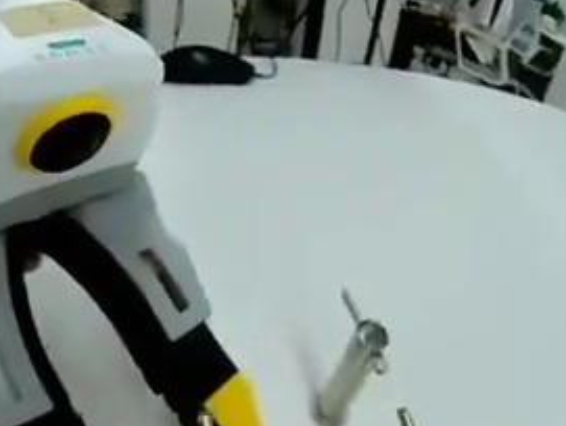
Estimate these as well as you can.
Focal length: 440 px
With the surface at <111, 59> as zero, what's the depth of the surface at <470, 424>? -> Around 10.7 cm deeper.
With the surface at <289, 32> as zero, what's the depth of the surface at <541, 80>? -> Around 64.1 cm deeper.
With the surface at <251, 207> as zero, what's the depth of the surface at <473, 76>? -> Around 186.2 cm deeper.
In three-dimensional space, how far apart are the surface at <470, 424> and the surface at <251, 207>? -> About 19.6 cm apart.
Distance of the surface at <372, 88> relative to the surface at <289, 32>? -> My estimate is 214.3 cm.
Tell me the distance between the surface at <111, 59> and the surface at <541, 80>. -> Around 392.5 cm, point to point.
